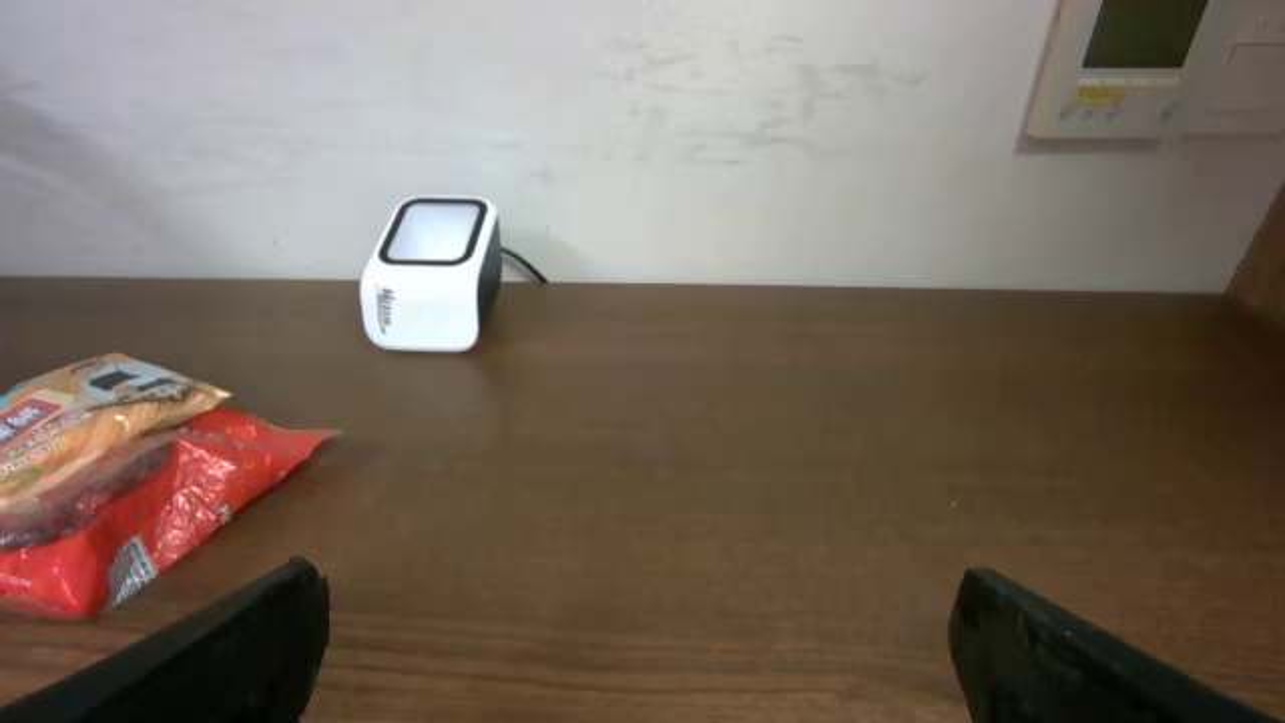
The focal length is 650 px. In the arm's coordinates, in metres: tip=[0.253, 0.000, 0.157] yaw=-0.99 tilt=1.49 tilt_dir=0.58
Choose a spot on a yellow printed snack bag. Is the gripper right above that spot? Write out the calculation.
Yellow printed snack bag: pixel (109, 398)
Going straight down, the gripper lands: below the picture
Offset right in the picture ≈ -0.302 m
Offset up in the picture ≈ 0.244 m
Picture right, in the arm's axes = (cos(yaw), sin(yaw)) = (cos(-0.99), sin(-0.99)) = (0.549, -0.836)
Picture up, in the arm's axes = (-sin(yaw), cos(yaw)) = (0.836, 0.549)
Move = offset right · picture right + offset up · picture up = -0.302 · (0.549, -0.836) + 0.244 · (0.836, 0.549) = (0.038, 0.386) m
New position = tip + move = (0.253, 0.000) + (0.038, 0.386) = (0.291, 0.386) m
Distance to move = √(0.038² + 0.386²) = 0.388 m
Lined up (within 0.02 m)? 0.388 ≥ 0.02, so no
